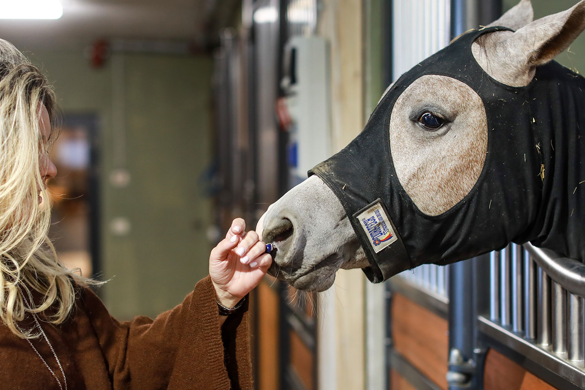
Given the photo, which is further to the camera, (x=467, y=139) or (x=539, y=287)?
(x=539, y=287)

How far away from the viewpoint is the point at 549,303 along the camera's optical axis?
2.68 feet

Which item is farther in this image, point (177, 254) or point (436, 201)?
point (177, 254)

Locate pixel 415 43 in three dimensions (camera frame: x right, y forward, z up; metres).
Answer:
(0.31, 1.31, 0.38)

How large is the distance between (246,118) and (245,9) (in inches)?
25.4

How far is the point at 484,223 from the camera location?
72cm

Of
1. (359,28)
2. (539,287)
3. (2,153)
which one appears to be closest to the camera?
(2,153)

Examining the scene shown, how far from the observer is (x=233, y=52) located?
350cm

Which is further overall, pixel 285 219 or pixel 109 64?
pixel 109 64

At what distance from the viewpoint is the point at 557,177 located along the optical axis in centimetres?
73

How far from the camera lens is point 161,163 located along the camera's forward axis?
5582mm

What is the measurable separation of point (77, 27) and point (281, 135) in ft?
11.7

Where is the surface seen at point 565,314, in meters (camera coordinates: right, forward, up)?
(0.41, 0.78, -0.18)

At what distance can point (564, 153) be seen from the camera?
735 millimetres

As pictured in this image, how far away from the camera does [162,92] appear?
5512 millimetres

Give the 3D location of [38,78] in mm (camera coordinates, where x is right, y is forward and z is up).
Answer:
(-397, 793, 182)

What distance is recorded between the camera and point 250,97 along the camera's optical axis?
2882 mm

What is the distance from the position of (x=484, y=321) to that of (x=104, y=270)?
5.17 metres

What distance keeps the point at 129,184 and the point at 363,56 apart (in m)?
4.46

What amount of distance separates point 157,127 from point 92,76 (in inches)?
33.4

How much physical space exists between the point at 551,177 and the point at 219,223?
377 centimetres

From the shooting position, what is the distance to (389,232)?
2.37 feet

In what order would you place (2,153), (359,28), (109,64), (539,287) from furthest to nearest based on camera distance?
(109,64), (359,28), (539,287), (2,153)
